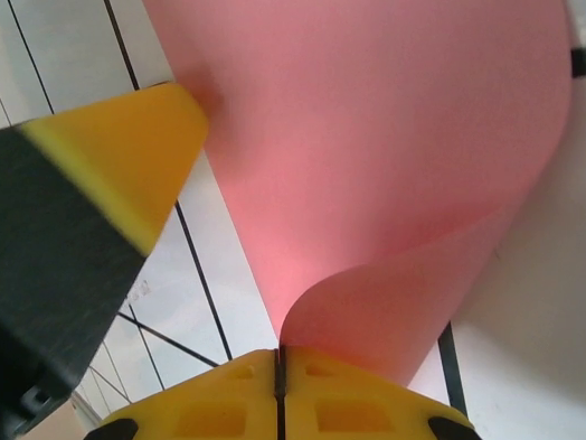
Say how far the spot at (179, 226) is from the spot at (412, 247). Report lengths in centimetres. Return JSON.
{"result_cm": 10.2}
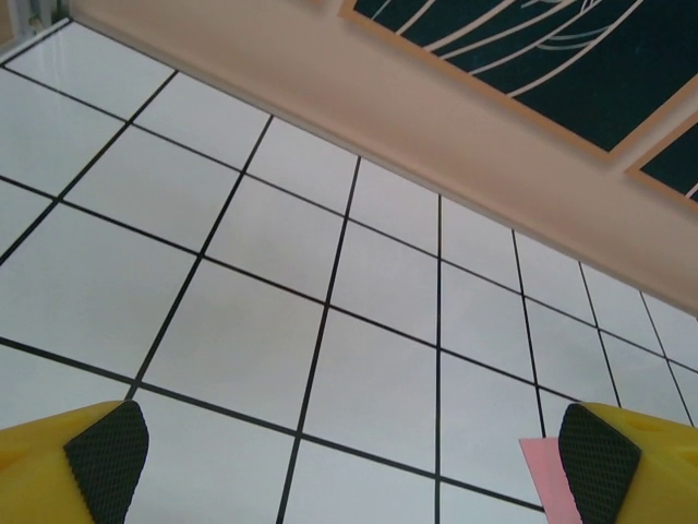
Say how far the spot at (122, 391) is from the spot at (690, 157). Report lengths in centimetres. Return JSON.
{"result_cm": 56.2}
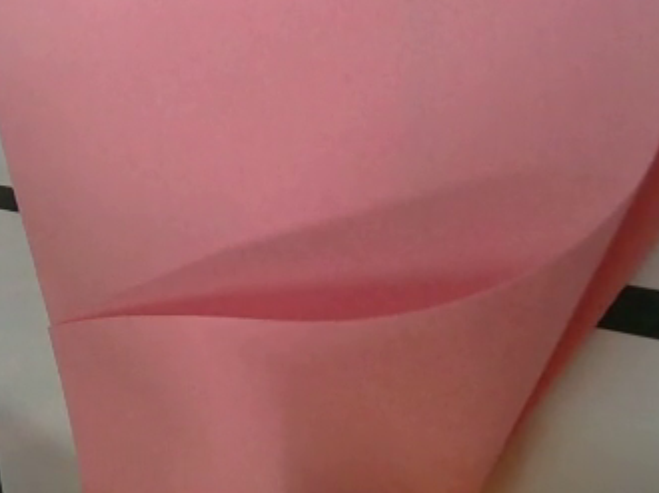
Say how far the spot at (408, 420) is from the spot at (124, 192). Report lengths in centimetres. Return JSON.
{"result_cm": 4.9}
